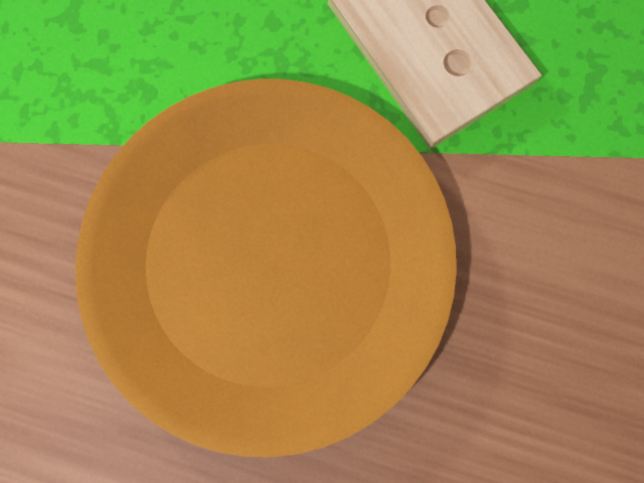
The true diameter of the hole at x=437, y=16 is 12 millimeters.
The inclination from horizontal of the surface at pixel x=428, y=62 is 0°.
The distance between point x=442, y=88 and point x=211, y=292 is 141 millimeters.
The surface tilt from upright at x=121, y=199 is 64°.
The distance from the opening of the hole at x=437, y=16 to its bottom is 4 millimeters.
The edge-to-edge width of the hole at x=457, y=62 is 13 millimeters.
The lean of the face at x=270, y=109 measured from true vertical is 64°.
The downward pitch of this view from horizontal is 80°.
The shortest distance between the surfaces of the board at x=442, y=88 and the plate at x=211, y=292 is 12 millimeters.
